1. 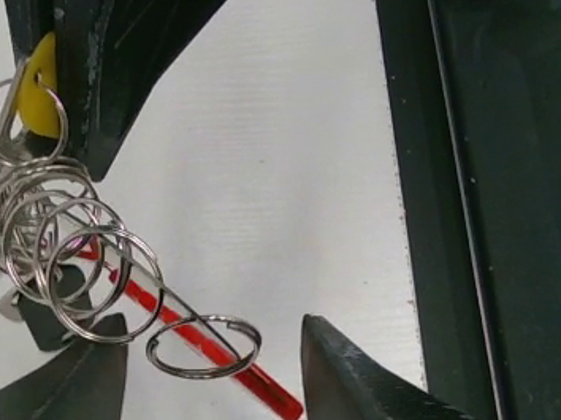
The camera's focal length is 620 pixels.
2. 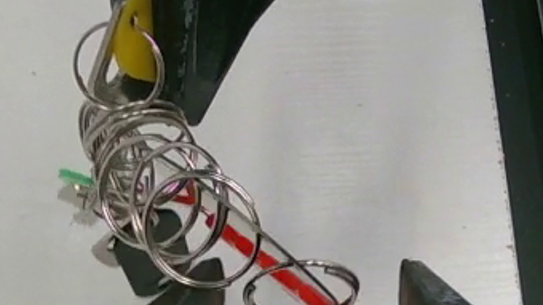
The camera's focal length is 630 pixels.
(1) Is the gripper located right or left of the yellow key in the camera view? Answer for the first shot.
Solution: Right
